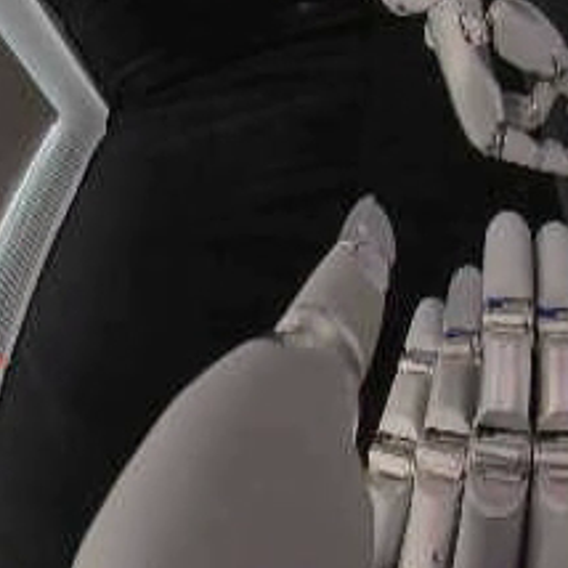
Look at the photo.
2 metres: is the spot at pixel column 96, row 418 farther than that from the camera?
Answer: No
Determine the distance from the spot at pixel column 107, row 213 to the spot at pixel column 6, row 449.
Answer: 0.72 metres
Between the spot at pixel column 131, row 306 and the spot at pixel column 341, row 49, which is further from where the shot was taken?
Answer: The spot at pixel column 341, row 49
From the camera, how far is the spot at pixel column 224, row 49?
Answer: 1.47 metres
Which is closest to the camera between the spot at pixel column 351, row 14 and the spot at pixel column 6, row 449?
Answer: The spot at pixel column 6, row 449
distance from camera to the spot at pixel column 107, row 213?
Answer: 1.25 metres
Can you estimate how far the spot at pixel column 131, row 306 is from the spot at pixel column 96, row 418?
Answer: 0.26 metres
